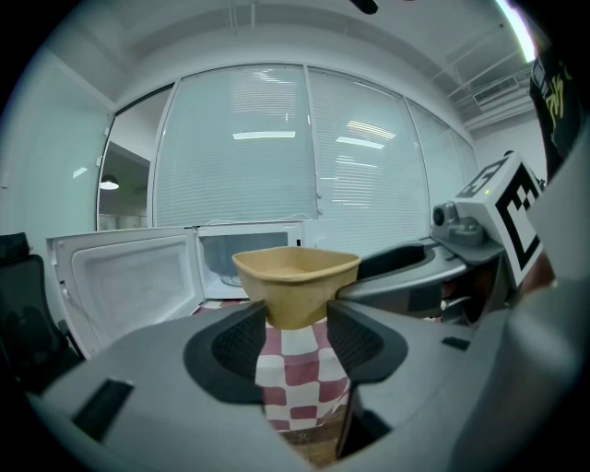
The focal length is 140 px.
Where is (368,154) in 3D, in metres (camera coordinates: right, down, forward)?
(0.517, -0.587, 0.866)

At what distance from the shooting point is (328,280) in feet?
0.358

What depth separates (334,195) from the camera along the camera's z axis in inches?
32.89

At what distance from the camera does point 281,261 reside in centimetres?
21.9

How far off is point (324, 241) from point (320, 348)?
26.7 centimetres

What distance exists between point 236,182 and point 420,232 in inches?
58.86

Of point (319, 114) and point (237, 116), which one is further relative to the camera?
point (319, 114)

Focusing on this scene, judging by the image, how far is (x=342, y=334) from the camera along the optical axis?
0.280ft

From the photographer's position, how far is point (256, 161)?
74.8cm

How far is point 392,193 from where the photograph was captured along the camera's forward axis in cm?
91.7

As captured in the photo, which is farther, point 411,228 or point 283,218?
point 411,228

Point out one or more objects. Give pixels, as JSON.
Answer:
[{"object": "container", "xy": [295, 277]}]

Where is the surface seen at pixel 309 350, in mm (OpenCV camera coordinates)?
(24, 229, 227)

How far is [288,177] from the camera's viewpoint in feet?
2.567

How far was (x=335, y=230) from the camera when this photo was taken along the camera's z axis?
15.72 inches

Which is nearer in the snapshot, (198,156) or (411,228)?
(198,156)

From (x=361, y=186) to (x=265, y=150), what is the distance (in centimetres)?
66.2

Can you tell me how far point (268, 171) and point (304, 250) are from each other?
69.8cm
